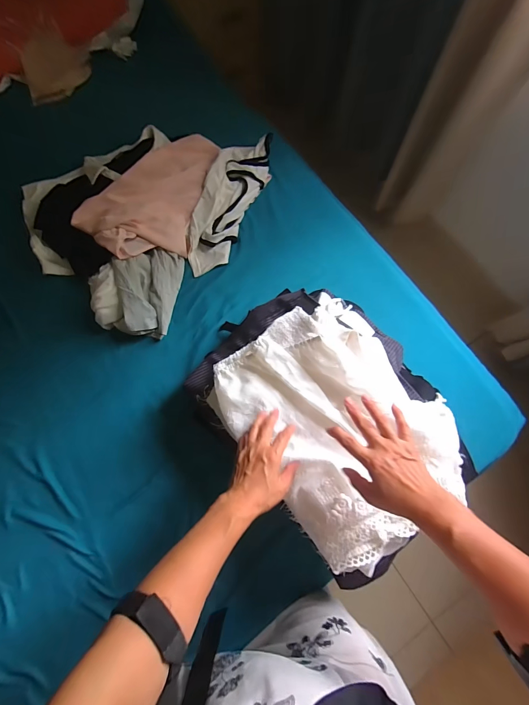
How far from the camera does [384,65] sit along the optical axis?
1.007m

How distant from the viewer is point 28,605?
0.607m

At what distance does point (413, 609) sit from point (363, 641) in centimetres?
76.3

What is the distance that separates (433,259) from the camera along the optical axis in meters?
1.400

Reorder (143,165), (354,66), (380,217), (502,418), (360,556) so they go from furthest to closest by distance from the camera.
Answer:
(380,217)
(354,66)
(143,165)
(502,418)
(360,556)

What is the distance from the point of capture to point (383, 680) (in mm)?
427

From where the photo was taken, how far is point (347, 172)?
49.87 inches

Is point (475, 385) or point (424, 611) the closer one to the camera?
point (475, 385)

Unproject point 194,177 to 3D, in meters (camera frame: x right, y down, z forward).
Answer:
(-0.183, -0.460, 0.840)

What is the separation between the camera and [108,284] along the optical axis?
71.9 cm

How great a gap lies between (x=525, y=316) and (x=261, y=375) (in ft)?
4.447

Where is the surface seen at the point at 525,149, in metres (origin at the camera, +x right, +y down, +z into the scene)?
(0.959, -0.746, 1.177)

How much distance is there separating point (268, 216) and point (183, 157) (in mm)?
283

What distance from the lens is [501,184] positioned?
1.289 metres

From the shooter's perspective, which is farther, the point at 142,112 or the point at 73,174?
the point at 142,112

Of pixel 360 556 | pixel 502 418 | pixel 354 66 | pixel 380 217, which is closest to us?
pixel 360 556

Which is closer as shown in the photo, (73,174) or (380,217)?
(73,174)

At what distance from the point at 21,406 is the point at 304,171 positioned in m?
0.900

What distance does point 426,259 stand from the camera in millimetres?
1410

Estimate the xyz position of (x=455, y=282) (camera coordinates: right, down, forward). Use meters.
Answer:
(0.862, -0.317, 1.445)

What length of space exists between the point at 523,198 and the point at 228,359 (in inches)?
55.72

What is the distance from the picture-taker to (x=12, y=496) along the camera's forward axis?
66.7 cm

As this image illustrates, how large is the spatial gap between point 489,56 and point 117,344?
3.651ft
